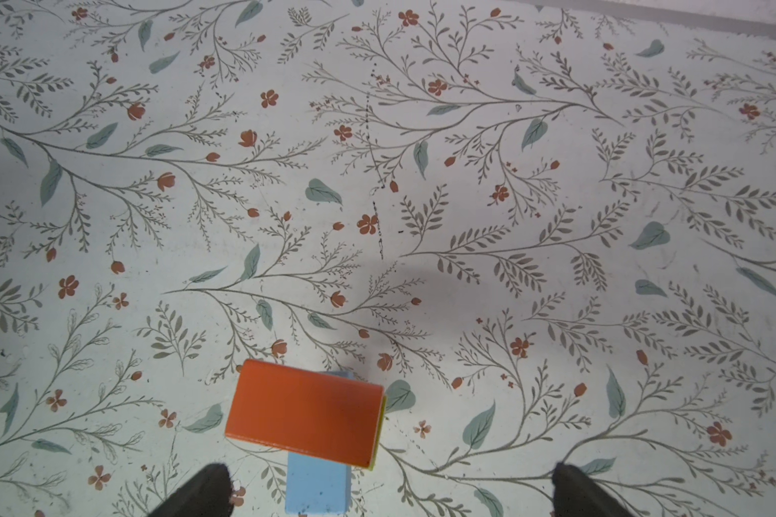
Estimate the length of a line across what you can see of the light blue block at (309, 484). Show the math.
True size ≈ 3.0 cm
Endpoints: (286, 483), (350, 486)
Apparent size = √((350 - 286)² + (486 - 483)²) = 64 px
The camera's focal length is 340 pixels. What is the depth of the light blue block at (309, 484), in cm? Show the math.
Depth = focal length × true size / apparent size = 340 × 3.0 / 64 = 15.9 cm
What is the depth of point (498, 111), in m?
0.285
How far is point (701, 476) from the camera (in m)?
0.219
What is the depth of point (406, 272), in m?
0.255
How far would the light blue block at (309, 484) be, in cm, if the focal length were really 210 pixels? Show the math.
Depth = focal length × true size / apparent size = 210 × 3.0 / 64 = 9.8 cm
